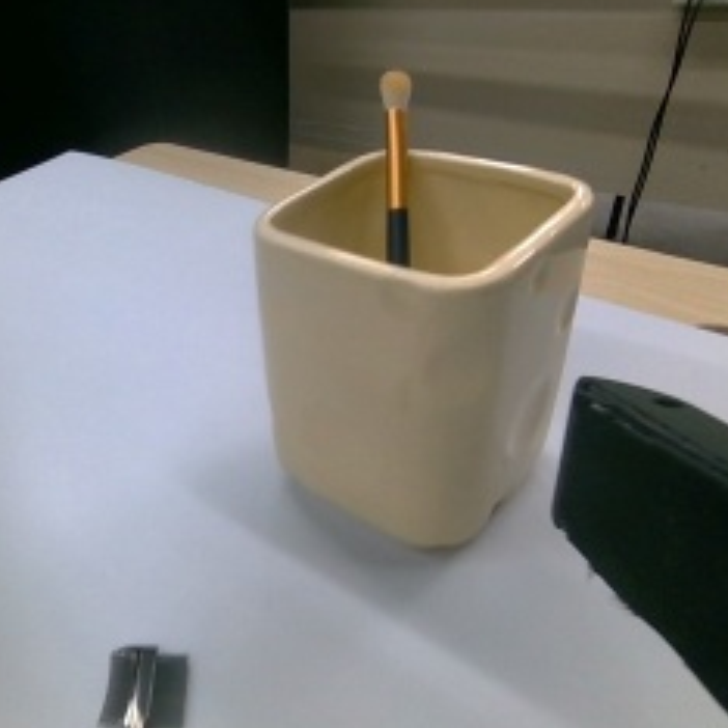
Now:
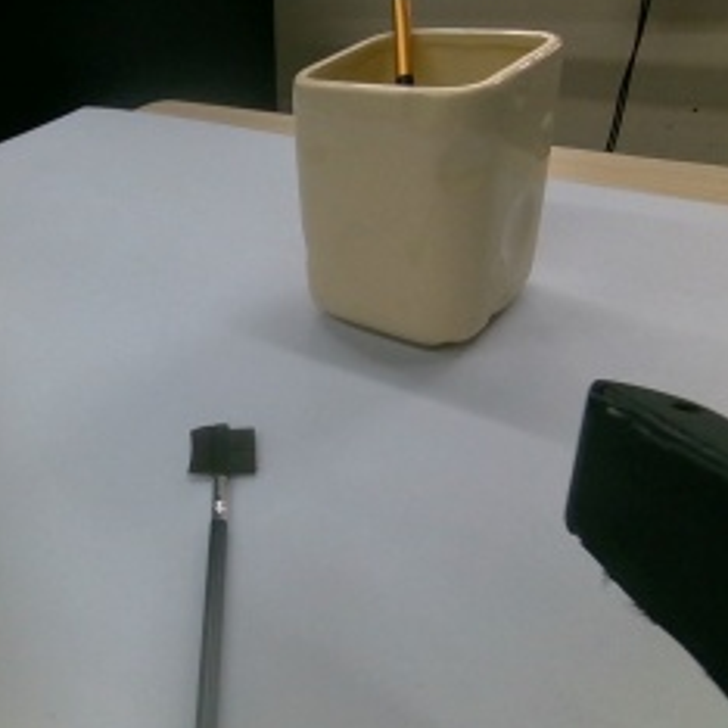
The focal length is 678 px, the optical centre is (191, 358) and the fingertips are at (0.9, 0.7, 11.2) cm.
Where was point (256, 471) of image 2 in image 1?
[183, 723]
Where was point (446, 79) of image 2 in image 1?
[449, 229]
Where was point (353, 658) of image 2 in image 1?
out of view
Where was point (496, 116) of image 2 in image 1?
[503, 309]
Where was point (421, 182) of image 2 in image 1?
[405, 378]
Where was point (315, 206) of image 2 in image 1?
[281, 372]
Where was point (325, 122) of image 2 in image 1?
[289, 283]
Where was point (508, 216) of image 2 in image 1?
[518, 406]
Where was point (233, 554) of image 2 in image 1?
out of view
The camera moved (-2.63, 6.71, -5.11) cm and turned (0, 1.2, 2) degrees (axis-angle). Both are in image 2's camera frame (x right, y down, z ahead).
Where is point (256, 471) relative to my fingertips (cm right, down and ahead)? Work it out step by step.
In image 1: (183, 723)
Lens distortion: small
Corrected for the turn = (183, 723) rotated by (0, -1.2, -2) degrees = (182, 723)
Disparity in y = 723 - 471 = 252 px
Pixels from centre = 723 - 358 = 365 px
Depth = (focal length * move down - pixels from centre * move ahead) / disparity = (678 * 6.71 - 365 * (-5.11)) / 252 = (4549.38 - (-1865.15)) / 252 = 6414.53 / 252 = 25.5 cm
Right of the camera = (x - centre x) * depth / focal length = (256 - 191) * 25.5 / 678 = 2.4 cm
Down from the camera = (y - centre y) * depth / focal length = (471 - 358) * 25.5 / 678 = 4.2 cm
Offset = (right, down, depth) - fingertips = (2.4, 4.2, 25.5) - (0.9, 0.7, 11.2) = (1.5, 3.5, 14.3) cm
If I closed now, would that point be between the fingertips? no
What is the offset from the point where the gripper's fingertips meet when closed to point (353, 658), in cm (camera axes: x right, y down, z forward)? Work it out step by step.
In image 1: out of view, so can't triangulate
Estimated depth: about 18.6 cm
Right of the camera = (x - centre x) * depth / focal length = (353 - 191) * 18.6 / 678 = 4.4 cm
Down from the camera = (y - centre y) * depth / focal length = (658 - 358) * 18.6 / 678 = 8.2 cm
Offset = (right, down, depth) - fingertips = (4.4, 8.2, 18.6) - (0.9, 0.7, 11.2) = (3.5, 7.5, 7.4) cm
If I closed now, would that point be between the fingertips? no
